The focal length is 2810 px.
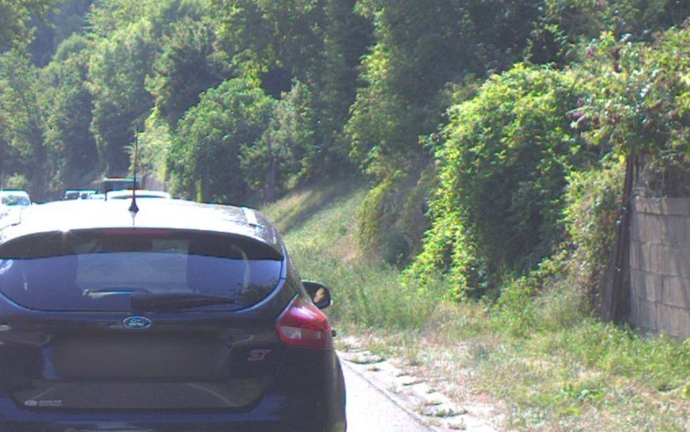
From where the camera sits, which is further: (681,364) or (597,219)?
(597,219)

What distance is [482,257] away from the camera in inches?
1364

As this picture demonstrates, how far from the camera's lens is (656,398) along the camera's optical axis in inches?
807

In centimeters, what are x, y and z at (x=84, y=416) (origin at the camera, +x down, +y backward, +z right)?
(78, -1101, -102)

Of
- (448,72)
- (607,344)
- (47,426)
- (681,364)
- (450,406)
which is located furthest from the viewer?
(448,72)

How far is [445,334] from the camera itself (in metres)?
28.2

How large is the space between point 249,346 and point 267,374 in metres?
0.13

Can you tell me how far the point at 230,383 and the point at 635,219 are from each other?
56.4 ft

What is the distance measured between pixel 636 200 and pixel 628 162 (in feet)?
6.38

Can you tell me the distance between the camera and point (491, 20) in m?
49.4

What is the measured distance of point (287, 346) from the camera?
437 inches

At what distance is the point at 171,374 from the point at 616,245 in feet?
56.9

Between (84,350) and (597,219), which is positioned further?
(597,219)

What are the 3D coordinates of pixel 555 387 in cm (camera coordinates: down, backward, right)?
(129, -2147, 159)

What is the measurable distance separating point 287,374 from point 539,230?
20.8m

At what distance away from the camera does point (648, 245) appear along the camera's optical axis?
89.1 feet

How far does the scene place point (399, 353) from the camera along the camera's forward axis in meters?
26.1

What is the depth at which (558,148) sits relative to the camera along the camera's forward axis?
1249 inches

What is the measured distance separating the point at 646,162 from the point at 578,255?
401cm

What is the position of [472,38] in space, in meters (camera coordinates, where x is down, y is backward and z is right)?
(-3.07, -48.99, 2.20)

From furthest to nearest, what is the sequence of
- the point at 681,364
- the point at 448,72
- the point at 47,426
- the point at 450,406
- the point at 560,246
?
1. the point at 448,72
2. the point at 560,246
3. the point at 681,364
4. the point at 450,406
5. the point at 47,426

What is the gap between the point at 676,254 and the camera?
25523 millimetres

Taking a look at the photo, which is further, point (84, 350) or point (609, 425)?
point (609, 425)
